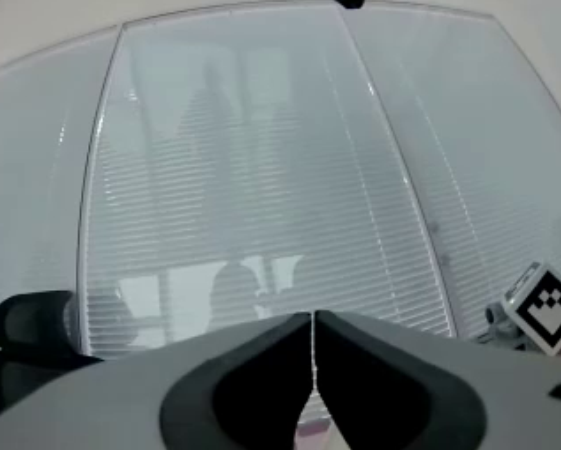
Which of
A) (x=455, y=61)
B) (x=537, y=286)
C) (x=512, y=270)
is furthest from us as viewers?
(x=455, y=61)

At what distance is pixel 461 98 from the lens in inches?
36.48

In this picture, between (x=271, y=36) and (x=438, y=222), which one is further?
(x=271, y=36)

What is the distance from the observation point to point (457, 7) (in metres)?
1.09

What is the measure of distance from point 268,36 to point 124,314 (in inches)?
46.89

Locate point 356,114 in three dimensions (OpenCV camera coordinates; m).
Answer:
(0.277, -0.407, 0.899)

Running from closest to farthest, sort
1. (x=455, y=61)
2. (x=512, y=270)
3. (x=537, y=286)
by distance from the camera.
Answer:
(x=537, y=286), (x=512, y=270), (x=455, y=61)

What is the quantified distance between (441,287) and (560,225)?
678 millimetres

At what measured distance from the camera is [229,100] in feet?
3.00

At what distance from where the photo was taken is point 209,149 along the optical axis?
0.87 meters

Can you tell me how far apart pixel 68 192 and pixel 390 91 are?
1.27 meters

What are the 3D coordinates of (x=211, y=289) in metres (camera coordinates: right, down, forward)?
(-0.198, 0.186, 0.762)

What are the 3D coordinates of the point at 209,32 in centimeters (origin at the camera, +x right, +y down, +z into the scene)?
(-34.2, -85.2, 101.4)

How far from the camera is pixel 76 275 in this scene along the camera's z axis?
0.76 metres

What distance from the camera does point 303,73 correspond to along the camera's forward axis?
94.7 centimetres

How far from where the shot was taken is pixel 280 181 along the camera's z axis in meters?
0.84

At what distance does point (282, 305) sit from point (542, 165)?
1252 mm

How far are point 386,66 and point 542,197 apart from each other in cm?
88.6

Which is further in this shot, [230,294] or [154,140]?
[154,140]

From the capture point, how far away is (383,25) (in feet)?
3.38

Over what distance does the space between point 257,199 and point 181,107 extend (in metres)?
0.47

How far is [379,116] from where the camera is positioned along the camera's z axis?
899 millimetres

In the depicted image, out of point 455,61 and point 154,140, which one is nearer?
point 154,140
